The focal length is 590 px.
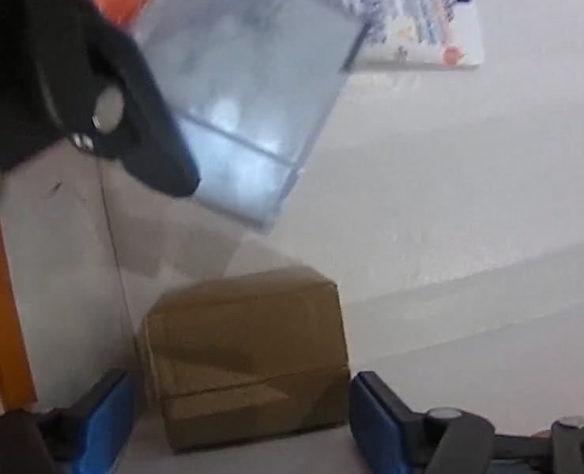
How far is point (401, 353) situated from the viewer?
0.673 feet

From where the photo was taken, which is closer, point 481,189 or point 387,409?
point 387,409

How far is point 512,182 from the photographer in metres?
0.210

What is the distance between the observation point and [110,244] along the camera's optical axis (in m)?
0.194

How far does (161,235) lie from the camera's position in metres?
0.197

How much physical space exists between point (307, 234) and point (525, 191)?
8.5 cm

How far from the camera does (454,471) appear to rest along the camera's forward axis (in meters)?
0.078

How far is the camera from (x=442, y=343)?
0.680ft

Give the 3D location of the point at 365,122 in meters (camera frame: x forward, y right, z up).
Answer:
(0.204, 0.026, 0.040)

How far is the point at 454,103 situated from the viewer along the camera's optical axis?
0.678 ft

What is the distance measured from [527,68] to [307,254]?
11.2 centimetres

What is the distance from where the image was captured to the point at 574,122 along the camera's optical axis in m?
0.212

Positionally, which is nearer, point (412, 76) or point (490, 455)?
point (490, 455)

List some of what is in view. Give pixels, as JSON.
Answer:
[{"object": "brown cardboard box", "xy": [248, 357]}]

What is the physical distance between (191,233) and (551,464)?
14.3 cm

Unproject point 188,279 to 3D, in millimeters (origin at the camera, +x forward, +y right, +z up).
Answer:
(198, -35, -14)

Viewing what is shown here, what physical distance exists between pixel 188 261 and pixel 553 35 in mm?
167
